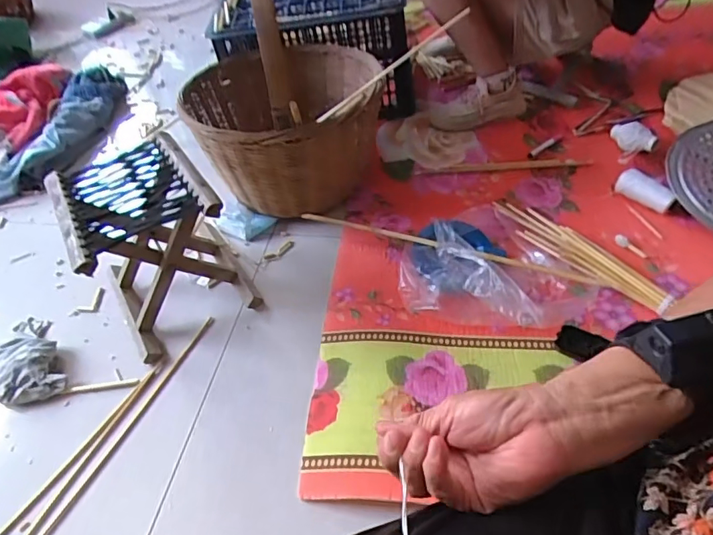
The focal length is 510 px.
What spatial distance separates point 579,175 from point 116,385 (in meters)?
0.978

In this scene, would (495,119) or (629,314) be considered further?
(495,119)

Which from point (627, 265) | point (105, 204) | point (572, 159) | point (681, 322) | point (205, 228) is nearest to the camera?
point (681, 322)

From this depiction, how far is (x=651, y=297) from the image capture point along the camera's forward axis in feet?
2.747

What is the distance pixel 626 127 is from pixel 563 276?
45.2cm

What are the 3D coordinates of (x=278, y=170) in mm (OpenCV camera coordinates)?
(-139, -173, 903)

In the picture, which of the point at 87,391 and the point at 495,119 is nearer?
the point at 87,391

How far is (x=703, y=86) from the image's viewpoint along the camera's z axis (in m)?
1.207

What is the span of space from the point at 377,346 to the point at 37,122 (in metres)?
1.047

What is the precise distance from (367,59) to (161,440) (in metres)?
0.774

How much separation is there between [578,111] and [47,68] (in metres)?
1.351

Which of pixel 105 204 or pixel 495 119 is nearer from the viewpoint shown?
pixel 105 204

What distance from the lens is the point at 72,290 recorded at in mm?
978

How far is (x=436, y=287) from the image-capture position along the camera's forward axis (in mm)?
845

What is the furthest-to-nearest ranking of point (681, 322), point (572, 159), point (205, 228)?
point (572, 159)
point (205, 228)
point (681, 322)

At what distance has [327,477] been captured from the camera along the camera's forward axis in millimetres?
694

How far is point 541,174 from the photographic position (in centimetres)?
107.5

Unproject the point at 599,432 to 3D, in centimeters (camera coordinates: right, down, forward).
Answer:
(14.4, 9.7, 30.0)

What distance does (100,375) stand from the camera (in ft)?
2.784

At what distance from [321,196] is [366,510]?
568mm

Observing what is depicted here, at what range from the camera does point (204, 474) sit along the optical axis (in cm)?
73.2

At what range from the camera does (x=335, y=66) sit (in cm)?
102.3

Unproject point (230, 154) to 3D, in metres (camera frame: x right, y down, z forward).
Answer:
(-0.220, -0.197, 0.883)
